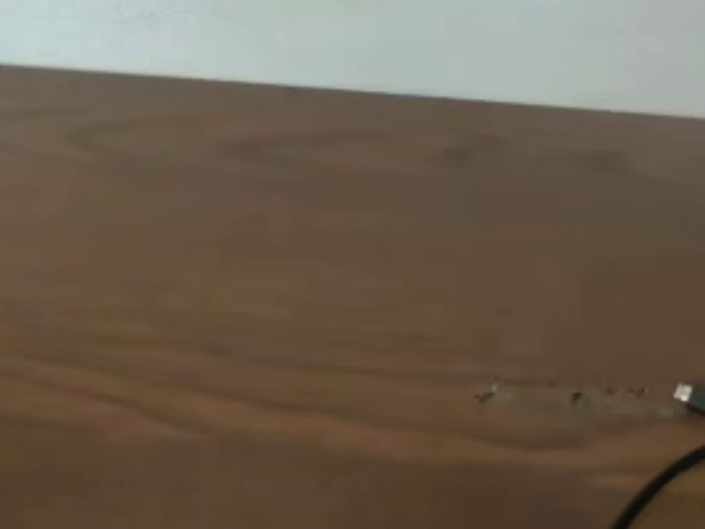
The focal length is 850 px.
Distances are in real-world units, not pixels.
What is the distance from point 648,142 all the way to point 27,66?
0.45 m

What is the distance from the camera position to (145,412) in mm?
339

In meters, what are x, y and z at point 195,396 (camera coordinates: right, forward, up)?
(-0.064, 0.347, -0.053)

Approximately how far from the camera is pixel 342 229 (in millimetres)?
453

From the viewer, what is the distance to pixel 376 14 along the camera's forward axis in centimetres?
57.8

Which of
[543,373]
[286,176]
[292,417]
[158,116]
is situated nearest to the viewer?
[292,417]

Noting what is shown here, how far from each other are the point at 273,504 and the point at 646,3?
41.8 cm

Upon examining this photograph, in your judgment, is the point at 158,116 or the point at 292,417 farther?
the point at 158,116

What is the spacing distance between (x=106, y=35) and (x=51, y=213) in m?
0.21

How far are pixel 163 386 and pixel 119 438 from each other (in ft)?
0.10

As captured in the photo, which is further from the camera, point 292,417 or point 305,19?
point 305,19

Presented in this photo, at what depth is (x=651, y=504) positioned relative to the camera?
30.9cm

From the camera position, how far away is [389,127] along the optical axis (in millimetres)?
558

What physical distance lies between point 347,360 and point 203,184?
171mm

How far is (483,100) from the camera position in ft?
1.95

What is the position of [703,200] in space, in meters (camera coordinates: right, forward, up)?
(0.204, 0.491, 0.037)

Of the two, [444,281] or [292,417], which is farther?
[444,281]

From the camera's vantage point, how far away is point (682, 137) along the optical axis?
55.9cm

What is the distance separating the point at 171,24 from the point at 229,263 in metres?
0.26

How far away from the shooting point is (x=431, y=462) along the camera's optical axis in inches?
12.70

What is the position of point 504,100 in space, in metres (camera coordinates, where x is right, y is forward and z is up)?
(0.107, 0.595, 0.116)

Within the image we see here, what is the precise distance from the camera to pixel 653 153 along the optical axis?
0.54m

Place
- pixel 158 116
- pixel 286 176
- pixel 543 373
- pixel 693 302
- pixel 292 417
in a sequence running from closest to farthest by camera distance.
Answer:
1. pixel 292 417
2. pixel 543 373
3. pixel 693 302
4. pixel 286 176
5. pixel 158 116
